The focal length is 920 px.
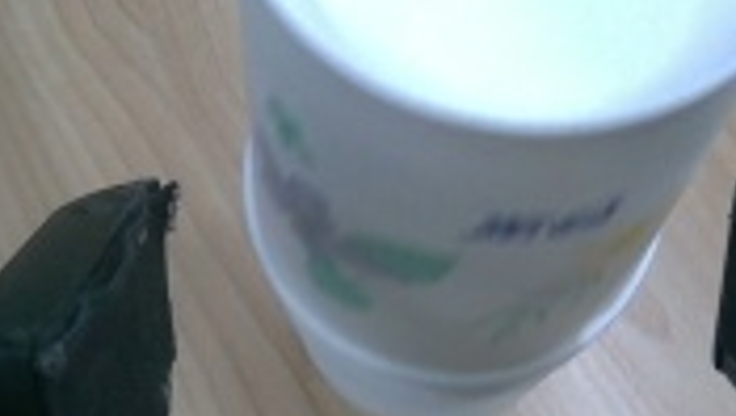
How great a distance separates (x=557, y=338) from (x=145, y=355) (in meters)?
0.078

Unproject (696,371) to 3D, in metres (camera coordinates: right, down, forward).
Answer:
(0.091, 0.045, 0.252)

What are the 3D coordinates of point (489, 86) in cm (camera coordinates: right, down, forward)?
(1.3, -1.3, 10.1)

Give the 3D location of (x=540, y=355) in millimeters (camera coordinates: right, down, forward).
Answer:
(29, 24, 152)

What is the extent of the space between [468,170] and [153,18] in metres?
0.212

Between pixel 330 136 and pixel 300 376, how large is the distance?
160 mm

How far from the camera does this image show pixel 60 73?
0.284m

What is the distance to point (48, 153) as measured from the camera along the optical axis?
0.276 m

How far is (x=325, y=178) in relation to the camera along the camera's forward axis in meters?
0.112

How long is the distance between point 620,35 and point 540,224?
2.4 cm

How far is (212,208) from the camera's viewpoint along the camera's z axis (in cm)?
26.9

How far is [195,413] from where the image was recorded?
0.827 feet

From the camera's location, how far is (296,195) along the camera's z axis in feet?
0.399

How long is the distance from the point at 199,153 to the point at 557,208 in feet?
0.603

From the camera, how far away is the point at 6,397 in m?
0.066

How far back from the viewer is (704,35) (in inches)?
4.02

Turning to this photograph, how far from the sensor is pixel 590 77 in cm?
10.1

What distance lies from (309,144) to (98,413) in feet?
0.146
